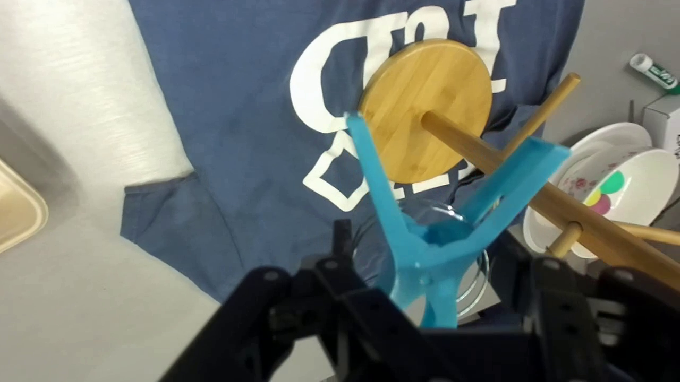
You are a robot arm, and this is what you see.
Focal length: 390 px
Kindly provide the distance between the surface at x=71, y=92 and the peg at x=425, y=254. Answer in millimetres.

~315 mm

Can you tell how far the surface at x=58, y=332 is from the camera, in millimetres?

~436 mm

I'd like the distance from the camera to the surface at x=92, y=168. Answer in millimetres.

~351 mm

